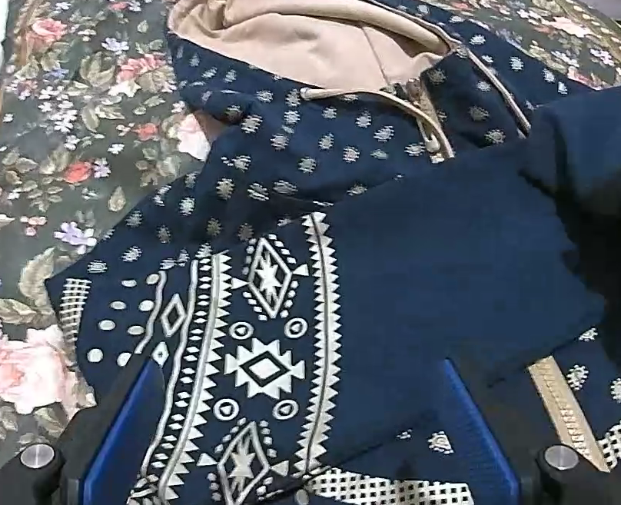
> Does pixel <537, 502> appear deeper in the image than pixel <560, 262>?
No.
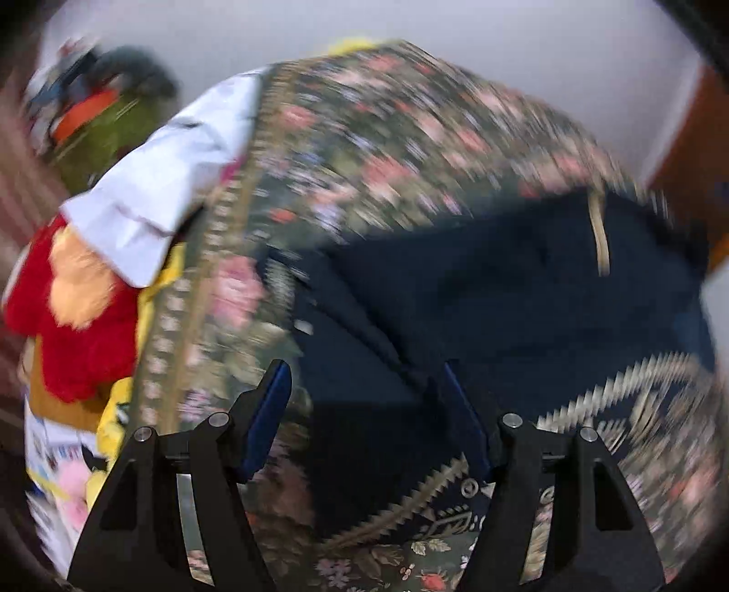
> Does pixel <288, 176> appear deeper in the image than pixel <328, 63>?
No.
